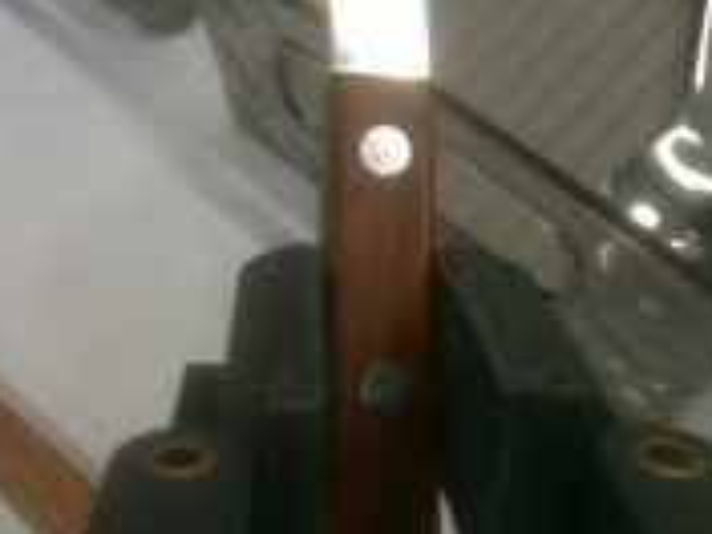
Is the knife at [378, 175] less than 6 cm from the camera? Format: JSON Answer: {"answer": false}
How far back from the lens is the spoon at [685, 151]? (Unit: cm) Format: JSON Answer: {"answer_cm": 24.7}
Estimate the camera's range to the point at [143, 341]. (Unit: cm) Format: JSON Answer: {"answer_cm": 23.0}
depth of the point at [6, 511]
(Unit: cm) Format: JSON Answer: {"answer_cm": 21.1}
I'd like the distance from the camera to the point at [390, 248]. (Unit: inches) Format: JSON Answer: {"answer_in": 3.3}
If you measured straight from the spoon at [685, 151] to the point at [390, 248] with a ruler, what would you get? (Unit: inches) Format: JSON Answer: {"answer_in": 7.4}
